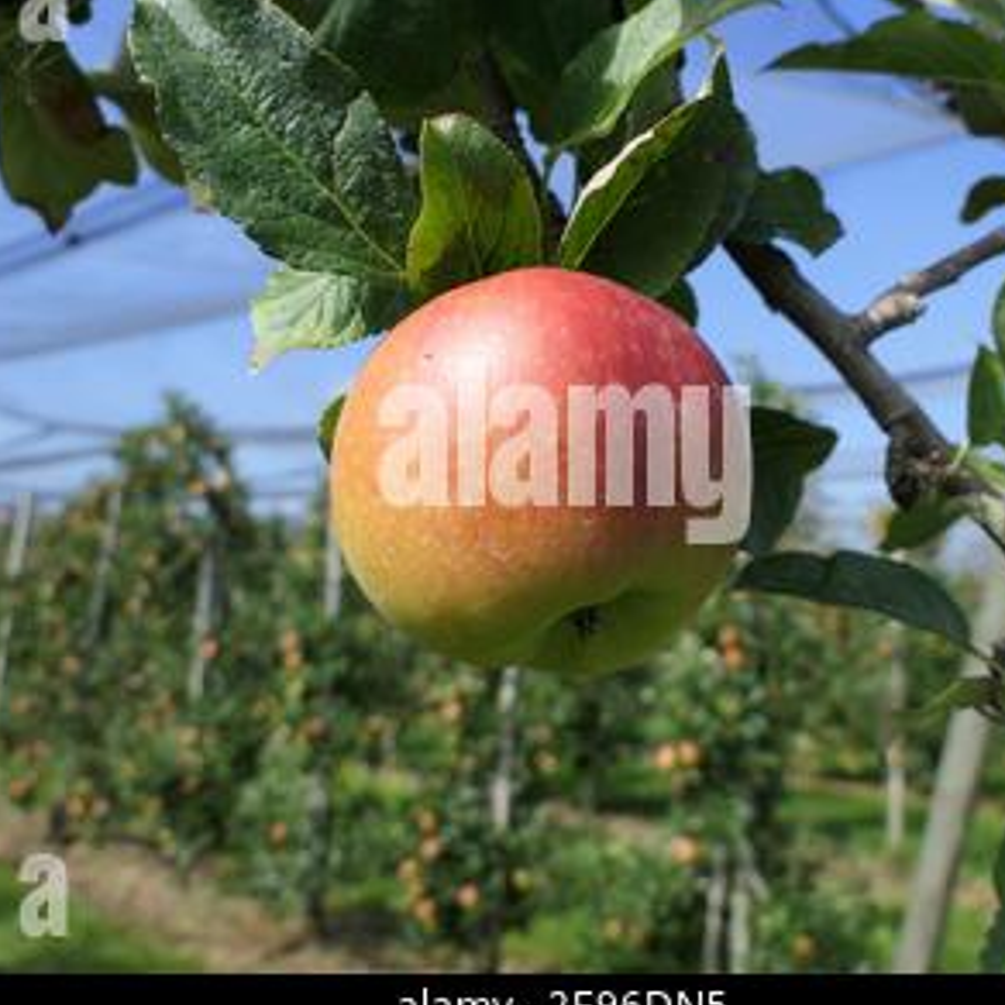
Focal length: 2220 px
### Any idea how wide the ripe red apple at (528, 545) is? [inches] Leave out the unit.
3.0

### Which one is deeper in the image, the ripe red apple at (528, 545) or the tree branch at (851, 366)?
tree branch

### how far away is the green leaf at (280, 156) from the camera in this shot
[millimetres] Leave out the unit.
414

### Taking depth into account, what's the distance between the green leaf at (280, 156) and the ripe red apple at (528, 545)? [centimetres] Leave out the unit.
8.7

